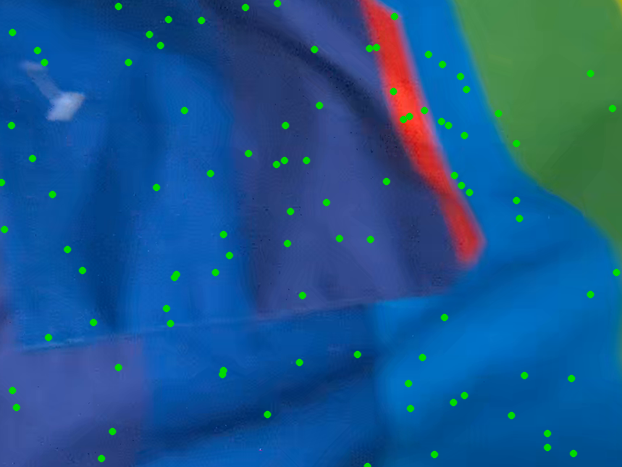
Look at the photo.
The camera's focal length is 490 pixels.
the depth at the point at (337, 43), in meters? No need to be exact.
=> Depth: 0.17 m.
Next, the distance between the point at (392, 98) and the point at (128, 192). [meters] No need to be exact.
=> roughly 0.09 m
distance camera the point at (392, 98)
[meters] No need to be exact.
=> The depth is 0.17 m.
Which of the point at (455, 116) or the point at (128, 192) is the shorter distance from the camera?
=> Going with the point at (128, 192).
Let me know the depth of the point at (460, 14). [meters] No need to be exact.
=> I'd say 0.18 m.
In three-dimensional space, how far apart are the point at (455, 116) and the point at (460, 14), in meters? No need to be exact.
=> Approximately 0.04 m.
